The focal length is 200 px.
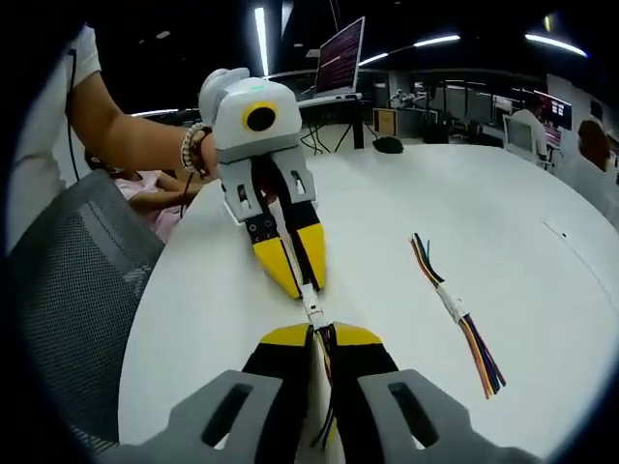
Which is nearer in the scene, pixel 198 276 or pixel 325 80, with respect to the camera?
pixel 198 276

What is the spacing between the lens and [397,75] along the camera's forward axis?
11.713 ft

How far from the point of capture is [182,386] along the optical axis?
0.092 metres

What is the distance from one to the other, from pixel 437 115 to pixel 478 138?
1.128 m

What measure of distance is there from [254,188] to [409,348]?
0.167 m

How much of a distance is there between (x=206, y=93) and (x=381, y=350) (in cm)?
20.7

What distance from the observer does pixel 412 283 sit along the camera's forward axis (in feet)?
0.490

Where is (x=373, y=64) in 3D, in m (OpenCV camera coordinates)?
(1.391, -4.175, 3.553)

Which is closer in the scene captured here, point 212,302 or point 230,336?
point 230,336

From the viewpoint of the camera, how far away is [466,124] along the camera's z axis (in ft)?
10.682

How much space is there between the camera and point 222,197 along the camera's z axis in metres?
0.357

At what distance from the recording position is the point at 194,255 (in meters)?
0.218

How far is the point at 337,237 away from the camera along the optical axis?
21.3cm

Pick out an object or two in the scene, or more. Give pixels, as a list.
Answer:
- bead bracelet [191, 147]

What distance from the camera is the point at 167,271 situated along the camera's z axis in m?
0.200

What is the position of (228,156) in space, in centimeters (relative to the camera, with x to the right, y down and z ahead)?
(-7.4, -6.6, 15.2)

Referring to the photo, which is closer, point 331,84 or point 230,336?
point 230,336

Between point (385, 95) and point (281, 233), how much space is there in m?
5.192
